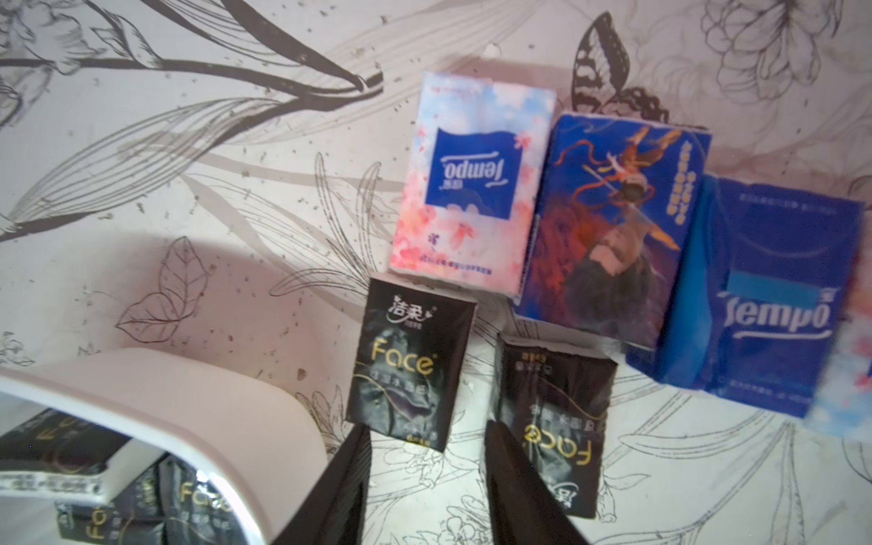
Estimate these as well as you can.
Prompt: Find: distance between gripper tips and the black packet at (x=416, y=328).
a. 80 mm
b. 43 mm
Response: b

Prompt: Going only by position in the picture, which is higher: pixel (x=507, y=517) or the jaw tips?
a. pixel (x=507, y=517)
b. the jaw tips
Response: b

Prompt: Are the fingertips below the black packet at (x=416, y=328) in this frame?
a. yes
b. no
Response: a

